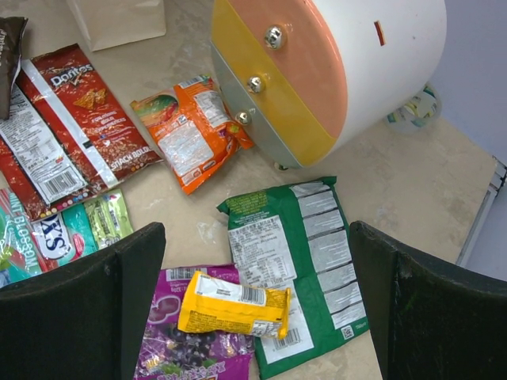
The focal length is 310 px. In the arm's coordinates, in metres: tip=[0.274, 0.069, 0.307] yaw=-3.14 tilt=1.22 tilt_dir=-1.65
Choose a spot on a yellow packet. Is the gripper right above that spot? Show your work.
Yellow packet: at (234, 304)
Going straight down, the gripper lands at: (216, 268)
Error right in the picture ≈ 0.019 m
Error up in the picture ≈ -0.041 m
Picture right, in the arm's axes = (cos(yaw), sin(yaw)) = (cos(-3.14), sin(-3.14)) = (-1.000, -0.002)
Picture up, in the arm's axes = (-sin(yaw), cos(yaw)) = (0.002, -1.000)
Move = error right × picture right + error up × picture up = 0.019 × (-1.000, -0.002) + (-0.041) × (0.002, -1.000) = (-0.019, 0.041) m
New position = tip + move = (0.274, 0.069) + (-0.019, 0.041) = (0.255, 0.110) m
Distance to move = √((-0.019)² + 0.041²) = 0.045 m
Lined up (within 0.02 m)? 0.045 ≥ 0.02, so no
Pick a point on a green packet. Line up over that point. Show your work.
Green packet: at (297, 253)
Going straight down, the gripper lands at: (216, 268)
Error right in the picture ≈ 0.113 m
Error up in the picture ≈ 0.024 m
Picture right, in the arm's axes = (cos(yaw), sin(yaw)) = (cos(-3.14), sin(-3.14)) = (-1.000, -0.002)
Picture up, in the arm's axes = (-sin(yaw), cos(yaw)) = (0.002, -1.000)
Move = error right × picture right + error up × picture up = 0.113 × (-1.000, -0.002) + 0.024 × (0.002, -1.000) = (-0.113, -0.024) m
New position = tip + move = (0.274, 0.069) + (-0.113, -0.024) = (0.161, 0.045) m
Distance to move = √((-0.113)² + (-0.024)²) = 0.116 m
Already lined up (within 0.02 m)? 0.116 ≥ 0.02, so no
